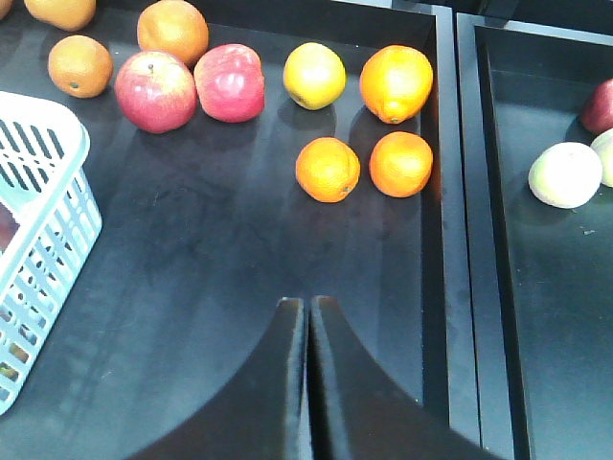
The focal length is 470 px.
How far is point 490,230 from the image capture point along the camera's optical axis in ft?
1.619

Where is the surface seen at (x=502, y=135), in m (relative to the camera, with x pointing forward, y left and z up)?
(0.662, -0.270, 0.108)

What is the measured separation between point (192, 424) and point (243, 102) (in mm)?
543

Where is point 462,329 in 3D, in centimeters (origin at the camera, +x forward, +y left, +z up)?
(43.2, -14.0, -10.5)

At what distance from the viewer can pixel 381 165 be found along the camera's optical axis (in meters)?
0.547

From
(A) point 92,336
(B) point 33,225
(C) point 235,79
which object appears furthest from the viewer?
(C) point 235,79

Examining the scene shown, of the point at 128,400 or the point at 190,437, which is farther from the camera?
the point at 128,400

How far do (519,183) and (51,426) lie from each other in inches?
22.87

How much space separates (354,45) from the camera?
0.739 m

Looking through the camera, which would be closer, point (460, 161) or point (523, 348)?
point (523, 348)

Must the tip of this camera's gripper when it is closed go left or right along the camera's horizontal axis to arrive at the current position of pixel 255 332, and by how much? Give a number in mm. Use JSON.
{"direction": "left", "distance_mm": 52}

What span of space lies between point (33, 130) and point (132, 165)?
0.141 meters

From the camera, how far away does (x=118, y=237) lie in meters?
0.530

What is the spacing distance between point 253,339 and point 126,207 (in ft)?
0.712

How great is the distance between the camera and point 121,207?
551 millimetres

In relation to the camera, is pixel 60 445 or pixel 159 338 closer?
pixel 60 445

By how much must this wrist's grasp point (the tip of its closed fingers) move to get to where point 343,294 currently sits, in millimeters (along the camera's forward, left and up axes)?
(391, -39, -57)

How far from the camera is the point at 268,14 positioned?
717 millimetres

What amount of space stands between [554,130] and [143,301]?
58.2 centimetres

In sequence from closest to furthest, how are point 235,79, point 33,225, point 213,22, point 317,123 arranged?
1. point 33,225
2. point 235,79
3. point 317,123
4. point 213,22

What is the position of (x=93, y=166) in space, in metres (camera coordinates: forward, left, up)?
(0.580, 0.259, 0.058)

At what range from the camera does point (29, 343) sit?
425 mm

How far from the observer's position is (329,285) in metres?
0.517

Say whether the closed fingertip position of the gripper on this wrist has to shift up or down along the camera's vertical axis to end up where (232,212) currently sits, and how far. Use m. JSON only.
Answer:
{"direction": "up", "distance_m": 0.032}

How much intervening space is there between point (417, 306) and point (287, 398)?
459 mm

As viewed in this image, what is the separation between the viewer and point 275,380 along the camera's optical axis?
7.9 centimetres

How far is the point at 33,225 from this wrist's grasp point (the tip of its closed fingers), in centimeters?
33.2
